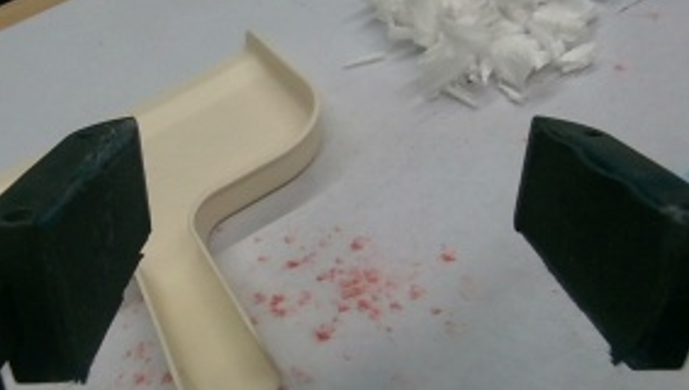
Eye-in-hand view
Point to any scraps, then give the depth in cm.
(485, 8), 25.9 centimeters
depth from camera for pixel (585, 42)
Pixel (585, 42) sits about 25.2 centimeters away.
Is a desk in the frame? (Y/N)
Y
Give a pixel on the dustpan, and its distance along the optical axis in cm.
(217, 154), 23.4 centimeters
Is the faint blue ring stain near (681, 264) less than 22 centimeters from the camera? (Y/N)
The camera can't see the faint blue ring stain from here.
